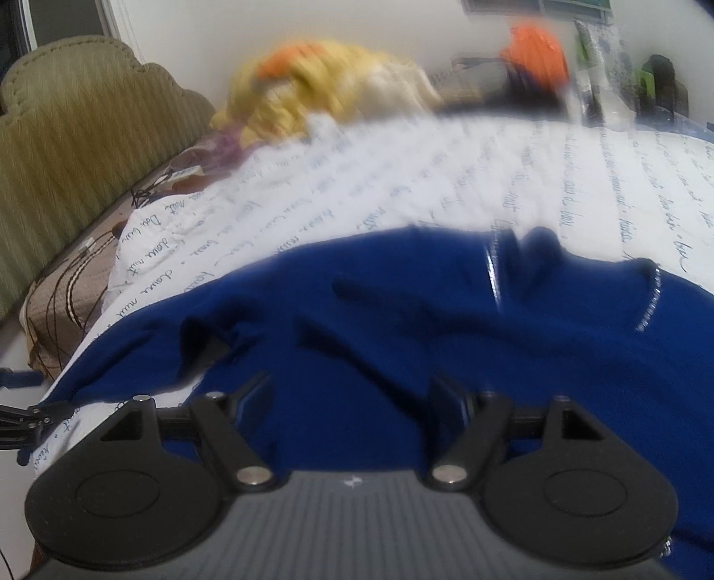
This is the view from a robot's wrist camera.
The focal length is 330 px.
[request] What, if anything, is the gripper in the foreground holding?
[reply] The gripper doesn't appear to be holding anything, though its jaws are open in front of the blue fabric.
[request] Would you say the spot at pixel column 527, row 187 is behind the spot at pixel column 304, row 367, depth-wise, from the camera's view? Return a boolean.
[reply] true
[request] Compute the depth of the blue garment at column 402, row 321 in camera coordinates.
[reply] approx. 8.3 inches
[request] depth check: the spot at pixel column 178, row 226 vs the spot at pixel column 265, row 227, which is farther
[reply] the spot at pixel column 178, row 226
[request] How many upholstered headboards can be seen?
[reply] There is one upholstered headboard, on the left.
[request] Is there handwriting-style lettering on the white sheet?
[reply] Yes, the white sheet is covered with lines of dark, handwriting-style lettering.
